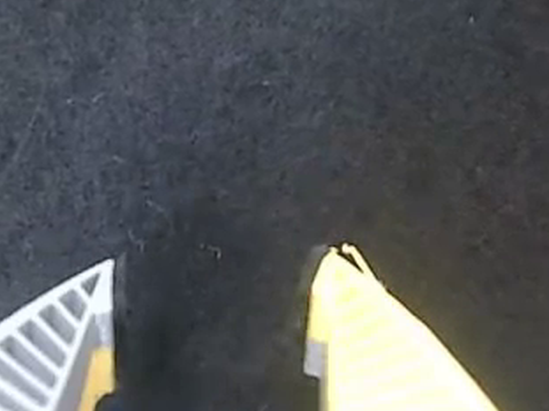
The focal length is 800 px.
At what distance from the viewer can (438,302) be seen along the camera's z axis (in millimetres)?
152

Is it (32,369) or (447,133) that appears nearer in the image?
(32,369)

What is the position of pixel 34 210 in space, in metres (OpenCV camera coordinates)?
(-0.041, 0.001, 0.135)

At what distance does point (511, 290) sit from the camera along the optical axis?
0.155m

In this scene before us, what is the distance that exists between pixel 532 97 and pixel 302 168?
1.73 inches

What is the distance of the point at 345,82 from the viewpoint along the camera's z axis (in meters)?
0.146

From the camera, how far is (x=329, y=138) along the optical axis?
0.478ft

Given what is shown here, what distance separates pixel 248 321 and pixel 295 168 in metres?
0.029

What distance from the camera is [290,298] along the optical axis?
5.74 inches

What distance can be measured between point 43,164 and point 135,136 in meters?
0.017

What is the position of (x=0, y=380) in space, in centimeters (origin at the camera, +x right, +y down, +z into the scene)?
(-3.3, 2.1, 9.5)

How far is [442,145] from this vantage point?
15.0 cm

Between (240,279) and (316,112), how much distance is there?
33 millimetres

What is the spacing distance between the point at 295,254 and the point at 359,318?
28mm

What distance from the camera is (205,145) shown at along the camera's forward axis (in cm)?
14.1

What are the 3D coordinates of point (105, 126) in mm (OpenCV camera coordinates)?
(-29, -14, 137)

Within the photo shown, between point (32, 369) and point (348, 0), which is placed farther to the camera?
point (348, 0)

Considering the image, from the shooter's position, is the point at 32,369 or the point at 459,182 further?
the point at 459,182

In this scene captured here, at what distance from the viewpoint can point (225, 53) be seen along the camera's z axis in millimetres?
141

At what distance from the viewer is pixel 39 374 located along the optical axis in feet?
0.321
